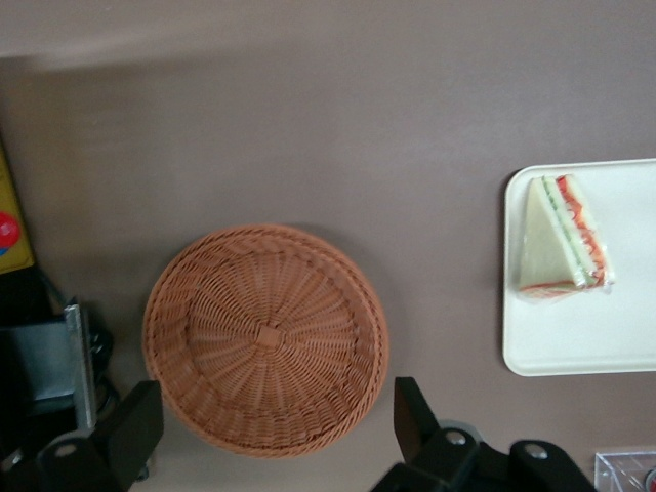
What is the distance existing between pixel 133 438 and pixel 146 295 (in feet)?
1.44

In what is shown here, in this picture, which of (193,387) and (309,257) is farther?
(193,387)

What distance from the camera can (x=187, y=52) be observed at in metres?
0.47

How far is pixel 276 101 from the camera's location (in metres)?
0.47

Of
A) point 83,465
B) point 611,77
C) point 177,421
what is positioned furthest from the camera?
point 177,421

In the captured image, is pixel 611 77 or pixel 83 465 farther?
pixel 611 77

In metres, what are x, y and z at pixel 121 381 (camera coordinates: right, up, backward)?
(-0.289, -0.180, -0.545)

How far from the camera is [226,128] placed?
480 millimetres

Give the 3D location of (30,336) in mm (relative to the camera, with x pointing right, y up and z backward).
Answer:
(-357, -101, -470)

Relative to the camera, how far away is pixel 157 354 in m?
0.48

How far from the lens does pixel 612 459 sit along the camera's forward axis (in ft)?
1.75

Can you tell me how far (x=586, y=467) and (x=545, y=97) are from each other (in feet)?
1.61

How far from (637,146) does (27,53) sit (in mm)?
732

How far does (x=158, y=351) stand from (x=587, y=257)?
0.49 metres

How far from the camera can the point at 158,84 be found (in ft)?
1.56

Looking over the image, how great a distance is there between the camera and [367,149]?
477 millimetres

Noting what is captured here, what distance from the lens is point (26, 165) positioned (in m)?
0.50

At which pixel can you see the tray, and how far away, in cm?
[605,338], 50.5 cm
